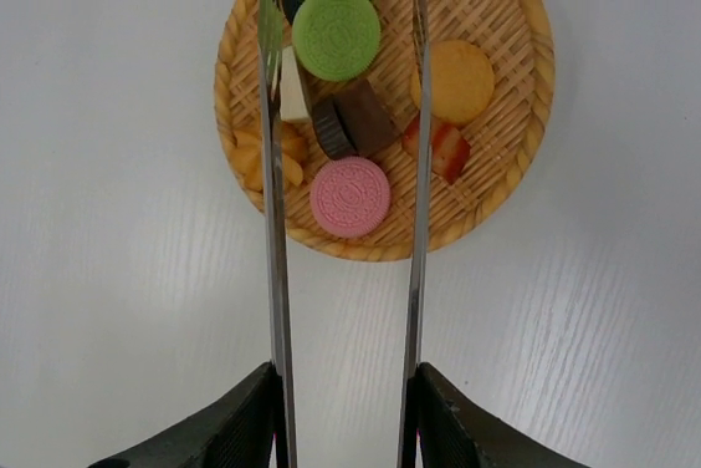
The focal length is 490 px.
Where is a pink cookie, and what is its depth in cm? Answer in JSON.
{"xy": [349, 197], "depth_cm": 26.2}
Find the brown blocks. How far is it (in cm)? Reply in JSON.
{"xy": [349, 118], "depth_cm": 25.0}
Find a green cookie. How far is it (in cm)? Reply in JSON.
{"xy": [336, 35], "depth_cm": 23.9}
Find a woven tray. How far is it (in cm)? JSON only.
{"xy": [506, 187], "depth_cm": 24.4}
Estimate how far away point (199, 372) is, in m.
0.320
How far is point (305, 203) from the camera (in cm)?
27.3
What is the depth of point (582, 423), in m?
0.280
